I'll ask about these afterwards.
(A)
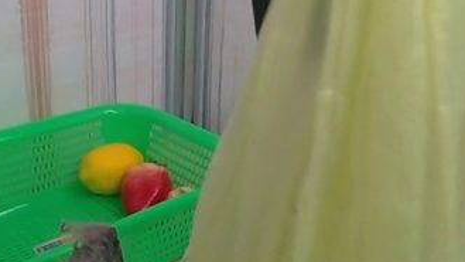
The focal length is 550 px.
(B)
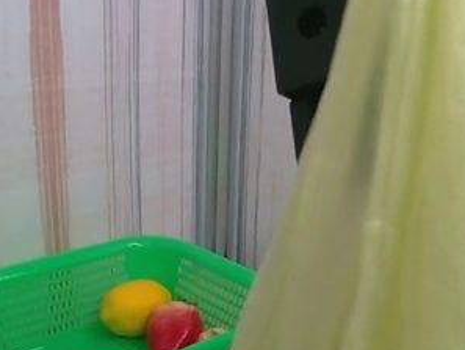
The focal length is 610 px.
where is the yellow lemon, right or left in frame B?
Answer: left
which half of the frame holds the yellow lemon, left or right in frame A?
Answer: left
